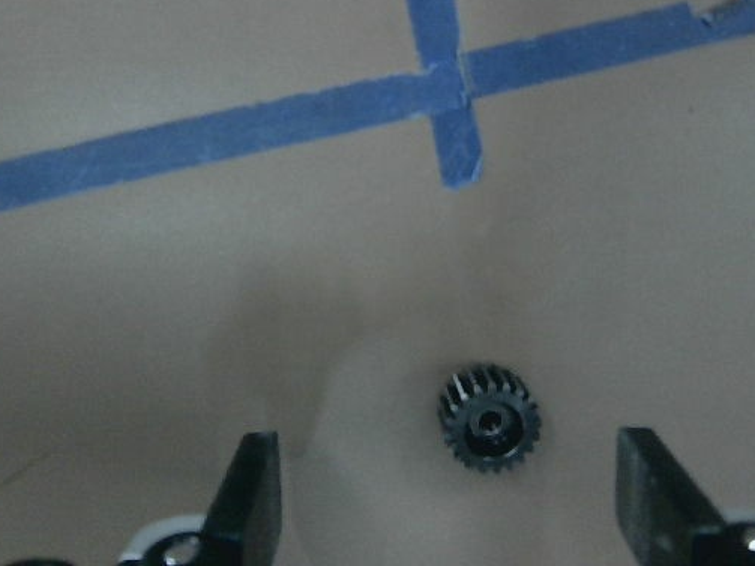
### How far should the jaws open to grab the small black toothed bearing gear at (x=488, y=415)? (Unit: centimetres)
2.1 centimetres or so.

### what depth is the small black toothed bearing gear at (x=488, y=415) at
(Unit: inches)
The small black toothed bearing gear at (x=488, y=415) sits about 6.2 inches away.

